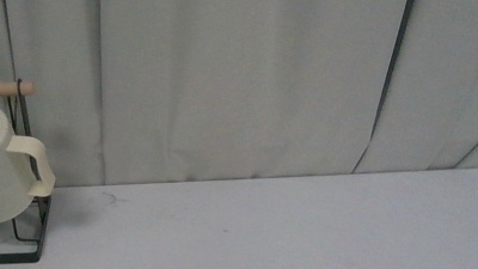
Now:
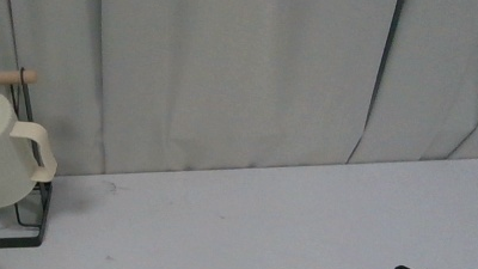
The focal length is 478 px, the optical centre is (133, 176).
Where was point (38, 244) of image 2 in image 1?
[36, 260]
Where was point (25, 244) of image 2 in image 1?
[23, 260]
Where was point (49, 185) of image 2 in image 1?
[48, 199]
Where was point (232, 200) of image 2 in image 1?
[235, 212]
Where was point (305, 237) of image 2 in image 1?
[311, 251]
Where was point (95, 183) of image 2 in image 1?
[94, 195]
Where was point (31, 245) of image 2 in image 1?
[29, 261]
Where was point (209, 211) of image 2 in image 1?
[212, 224]
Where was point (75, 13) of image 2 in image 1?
[74, 22]
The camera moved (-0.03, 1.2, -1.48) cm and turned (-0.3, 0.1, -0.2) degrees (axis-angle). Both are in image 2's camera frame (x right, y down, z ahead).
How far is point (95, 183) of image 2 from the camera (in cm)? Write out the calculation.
Same point in image 1: (94, 195)
Lens distortion: small
With the camera's turn undone = (94, 195) rotated by (0.3, -0.1, 0.2) degrees = (93, 192)
Parallax in y = 192 - 183 = 9 px, too small to triangulate
Depth: about 63.2 cm
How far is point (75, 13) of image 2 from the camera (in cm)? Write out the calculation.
Same point in image 1: (74, 22)
Lens distortion: small
With the camera's turn undone = (74, 22) rotated by (0.3, -0.1, 0.2) degrees = (74, 19)
Parallax in y = 19 - 13 = 6 px, too small to triangulate
Depth: about 50.6 cm
